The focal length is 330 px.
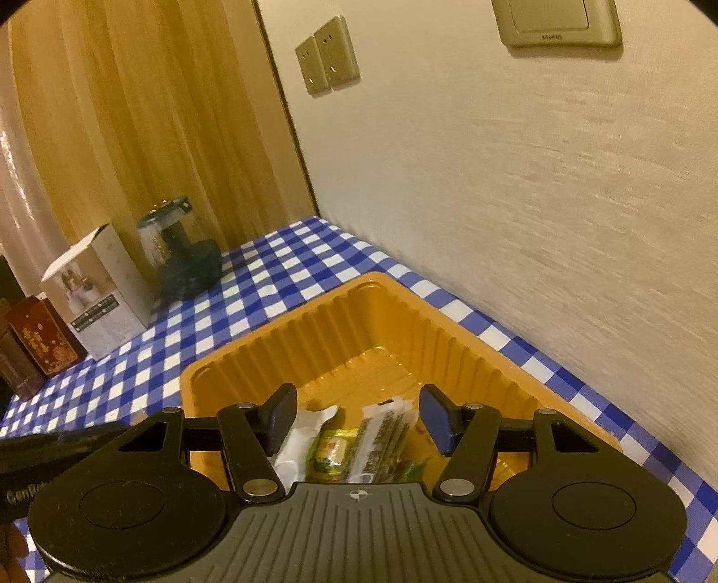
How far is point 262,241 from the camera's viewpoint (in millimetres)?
665

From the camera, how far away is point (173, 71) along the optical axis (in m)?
0.44

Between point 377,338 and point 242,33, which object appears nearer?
point 377,338

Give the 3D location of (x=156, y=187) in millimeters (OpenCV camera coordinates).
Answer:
(-383, -235, 527)

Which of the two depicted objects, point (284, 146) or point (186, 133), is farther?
point (284, 146)

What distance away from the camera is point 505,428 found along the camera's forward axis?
84 mm

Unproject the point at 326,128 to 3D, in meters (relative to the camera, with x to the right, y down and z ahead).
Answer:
(-0.049, -0.290, 0.478)

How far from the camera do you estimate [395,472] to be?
20.7cm

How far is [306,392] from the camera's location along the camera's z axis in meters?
0.32

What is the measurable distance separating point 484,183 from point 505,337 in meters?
0.15

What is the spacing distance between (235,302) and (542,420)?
0.48m

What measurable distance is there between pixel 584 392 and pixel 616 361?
4.3 cm

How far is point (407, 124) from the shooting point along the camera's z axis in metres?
0.30

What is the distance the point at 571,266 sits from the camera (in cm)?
20.9

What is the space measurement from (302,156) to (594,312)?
0.61 metres

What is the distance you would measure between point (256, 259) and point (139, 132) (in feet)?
1.15

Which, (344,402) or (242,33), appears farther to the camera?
(242,33)

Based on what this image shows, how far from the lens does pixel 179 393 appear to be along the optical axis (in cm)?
35.8

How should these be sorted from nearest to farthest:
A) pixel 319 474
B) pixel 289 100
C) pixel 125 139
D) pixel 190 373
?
pixel 319 474, pixel 190 373, pixel 125 139, pixel 289 100

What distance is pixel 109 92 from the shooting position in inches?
15.36

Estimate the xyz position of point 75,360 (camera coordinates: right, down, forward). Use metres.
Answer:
(-0.554, 0.100, 0.482)

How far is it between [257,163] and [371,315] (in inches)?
17.96

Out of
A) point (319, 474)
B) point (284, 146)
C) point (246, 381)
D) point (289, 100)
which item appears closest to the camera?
point (319, 474)
